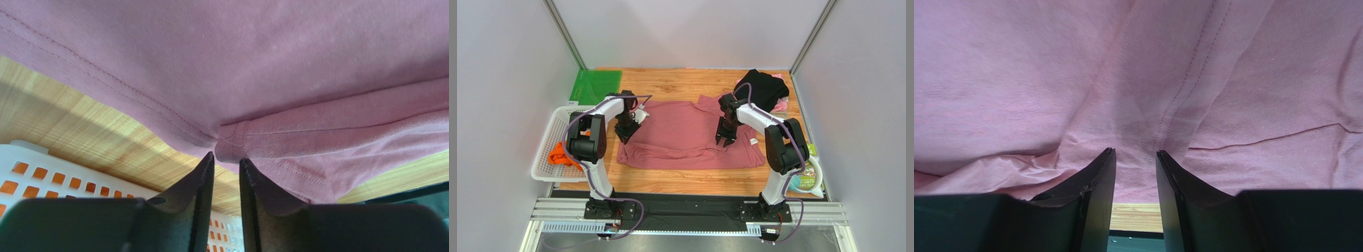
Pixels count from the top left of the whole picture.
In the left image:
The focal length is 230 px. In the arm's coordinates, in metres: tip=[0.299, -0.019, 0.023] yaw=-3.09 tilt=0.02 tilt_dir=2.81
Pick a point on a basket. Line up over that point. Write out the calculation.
Basket: pixel (32, 173)
Going straight down, the gripper lands at: (226, 156)
Offset right in the picture ≈ -0.119 m
Offset up in the picture ≈ 0.003 m
Picture right, in the arm's axes = (cos(yaw), sin(yaw)) = (cos(-3.09), sin(-3.09)) = (-0.999, -0.052)
Picture up, in the arm's axes = (-sin(yaw), cos(yaw)) = (0.052, -0.999)
Move = offset right * picture right + offset up * picture up = -0.119 * (-0.999, -0.052) + 0.003 * (0.052, -0.999) = (0.119, 0.003) m
Target = tip + move = (0.299, -0.019) + (0.119, 0.003) = (0.418, -0.016) m
Distance to move = sqrt(0.119^2 + 0.003^2) = 0.119 m
Lined up to begin with (within 0.02 m)? 0.119 >= 0.02, so no
